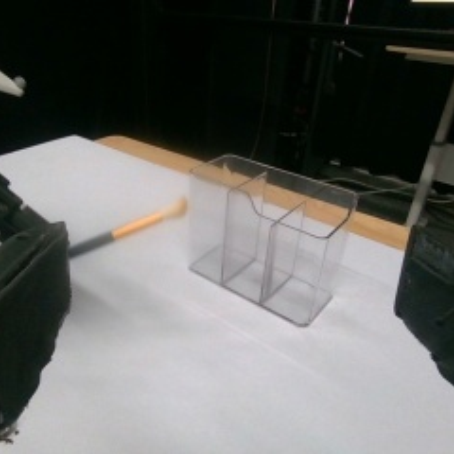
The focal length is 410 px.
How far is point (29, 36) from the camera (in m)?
1.23
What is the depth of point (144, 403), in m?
0.27
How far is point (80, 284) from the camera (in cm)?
37.4
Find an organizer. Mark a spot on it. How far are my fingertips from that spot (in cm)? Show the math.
Where the fingertips would meet: at (224, 250), depth ≈ 11.2 cm
Organizer: at (263, 252), depth ≈ 32.9 cm
Ahead = object depth - fingertip depth = 32.9 - 11.2 = 21.7 cm
Right of the fingertips ≈ 4.8 cm
Down from the fingertips ≈ 1.4 cm
Straight-line distance = sqrt(ahead^2 + right^2 + down^2) = sqrt(21.7^2 + 4.8^2 + 1.4^2) = 22.3 cm
